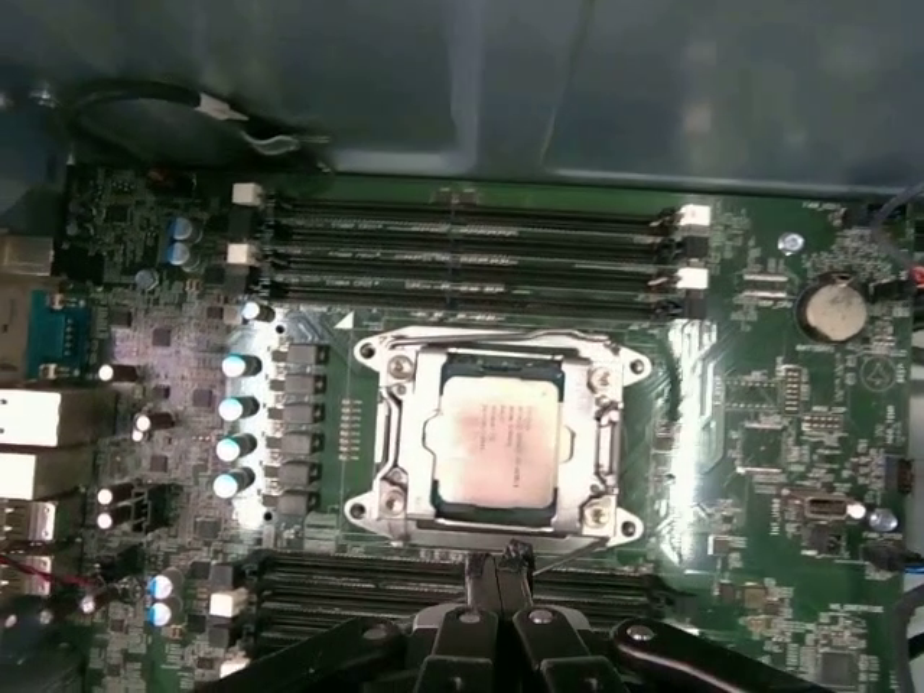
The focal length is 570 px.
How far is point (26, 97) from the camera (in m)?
0.152
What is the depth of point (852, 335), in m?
0.197
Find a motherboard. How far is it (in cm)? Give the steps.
Pixel: (367, 378)
Edges: (58, 428), (905, 446)
Apparent size = √((905 − 58)² + (446 − 428)²) = 847 px
Real size ≈ 28.5 cm
Depth = focal length × real size ÷ apparent size = 570 × 28.5 ÷ 847 = 19.2 cm
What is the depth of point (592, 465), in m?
0.195
